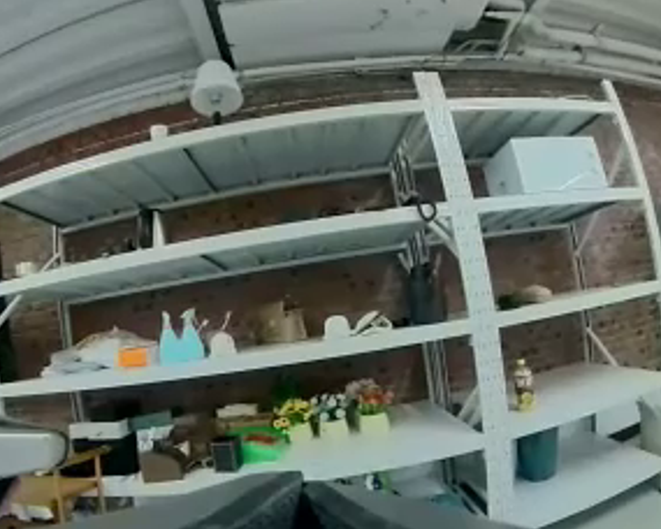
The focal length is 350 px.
- What distance is the point at [474, 52] from the camera at? (Unit: feet)
- 6.5 ft
- how far away is the point at [546, 107] from the camera in this shot
(Unit: feet)
- 4.4 ft
- what depth is the point at [316, 117] at
(Unit: feet)
- 4.1 ft
- Kindly provide the distance between the point at [277, 448] and the point at [546, 107]. (Unit: feet)
- 5.8 ft
- Depth estimate for the point at [277, 448], please. (Unit: feet)
- 3.9 ft
- Looking at this photo, what's the depth of the point at [585, 323]? (Unit: feet)
- 5.9 ft
- Please tell me the depth of the point at [337, 472] as seen from the camera. (Unit: feet)
- 3.5 ft
